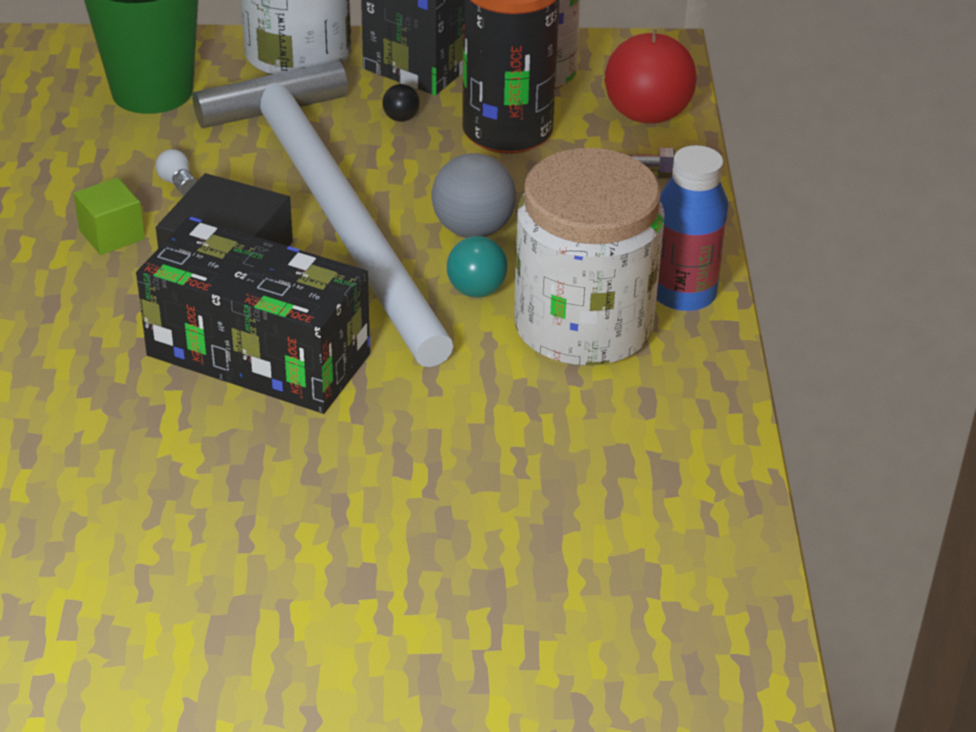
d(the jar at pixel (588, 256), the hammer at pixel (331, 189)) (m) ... 0.2
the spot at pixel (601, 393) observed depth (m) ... 1.2
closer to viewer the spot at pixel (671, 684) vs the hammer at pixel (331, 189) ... spot at pixel (671, 684)
